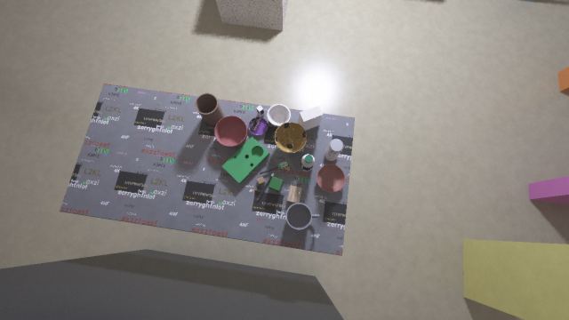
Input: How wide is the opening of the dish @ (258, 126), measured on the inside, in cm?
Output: Approx. 8.0 cm.
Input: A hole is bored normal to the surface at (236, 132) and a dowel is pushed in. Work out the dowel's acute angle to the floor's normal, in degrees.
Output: Approx. 0 deg.
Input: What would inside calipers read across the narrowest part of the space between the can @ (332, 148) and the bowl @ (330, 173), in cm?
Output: Approx. 1.9 cm.
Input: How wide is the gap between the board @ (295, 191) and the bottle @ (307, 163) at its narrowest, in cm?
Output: Approx. 7.3 cm.
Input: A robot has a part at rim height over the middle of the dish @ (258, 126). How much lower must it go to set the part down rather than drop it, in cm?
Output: Approx. 1.0 cm.
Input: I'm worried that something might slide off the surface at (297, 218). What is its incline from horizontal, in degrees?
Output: Approx. 0 deg.
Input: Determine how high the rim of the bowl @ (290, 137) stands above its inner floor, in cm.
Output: Approx. 6.4 cm.
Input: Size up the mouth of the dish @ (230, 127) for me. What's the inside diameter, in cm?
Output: Approx. 12.9 cm.
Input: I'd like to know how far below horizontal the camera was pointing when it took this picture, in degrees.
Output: Approx. 76 deg.
